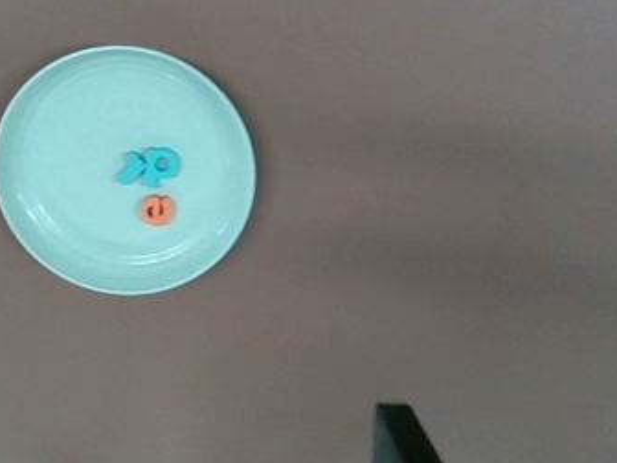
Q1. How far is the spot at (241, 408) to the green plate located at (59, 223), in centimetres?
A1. 23.1 cm

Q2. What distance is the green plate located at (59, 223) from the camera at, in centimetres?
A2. 55.1 cm

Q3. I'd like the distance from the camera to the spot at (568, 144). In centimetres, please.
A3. 57.5 cm

